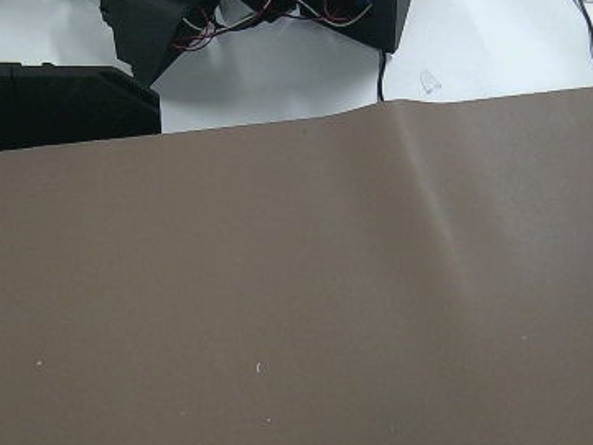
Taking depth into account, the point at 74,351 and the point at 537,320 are 327 mm apart.
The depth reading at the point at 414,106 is 638 mm.
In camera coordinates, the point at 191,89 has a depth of 757 mm.
